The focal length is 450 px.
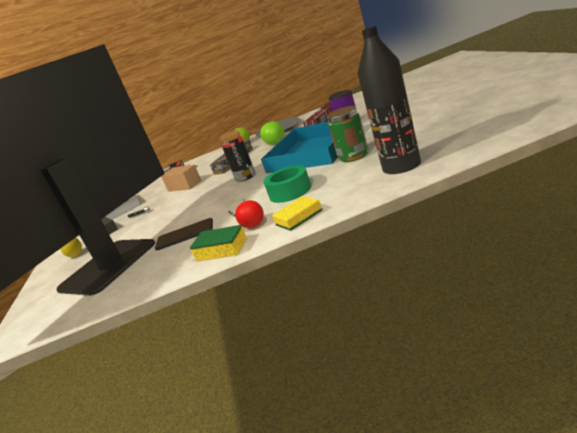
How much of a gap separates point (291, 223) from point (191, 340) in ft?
4.50

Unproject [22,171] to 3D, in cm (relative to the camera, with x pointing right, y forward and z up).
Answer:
(-56.3, 92.0, 9.6)

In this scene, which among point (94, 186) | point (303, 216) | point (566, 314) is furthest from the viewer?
point (566, 314)

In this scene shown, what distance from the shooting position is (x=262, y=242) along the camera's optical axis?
3.087 ft

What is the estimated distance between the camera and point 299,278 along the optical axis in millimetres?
2283

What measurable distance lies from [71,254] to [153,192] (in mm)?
400

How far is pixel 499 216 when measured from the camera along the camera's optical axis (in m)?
2.22

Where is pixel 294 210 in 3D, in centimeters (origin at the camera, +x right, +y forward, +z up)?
(1.1, 96.1, 1.2)

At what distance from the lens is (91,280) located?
3.362ft

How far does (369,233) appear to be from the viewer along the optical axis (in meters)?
2.46

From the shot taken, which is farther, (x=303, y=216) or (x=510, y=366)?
(x=510, y=366)

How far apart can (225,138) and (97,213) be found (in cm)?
41.5

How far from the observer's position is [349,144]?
3.799 ft

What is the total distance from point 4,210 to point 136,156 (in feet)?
1.23

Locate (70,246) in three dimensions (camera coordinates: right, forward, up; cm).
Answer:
(-59.5, 119.7, -8.3)

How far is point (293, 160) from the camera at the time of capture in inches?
49.64

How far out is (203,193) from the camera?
1.35m

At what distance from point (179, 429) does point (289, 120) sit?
1.23m

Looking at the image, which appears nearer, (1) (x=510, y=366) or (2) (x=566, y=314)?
(1) (x=510, y=366)

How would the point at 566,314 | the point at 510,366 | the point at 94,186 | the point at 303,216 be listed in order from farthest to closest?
1. the point at 566,314
2. the point at 510,366
3. the point at 94,186
4. the point at 303,216

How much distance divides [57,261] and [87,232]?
0.31m

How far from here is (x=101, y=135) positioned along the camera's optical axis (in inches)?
43.01
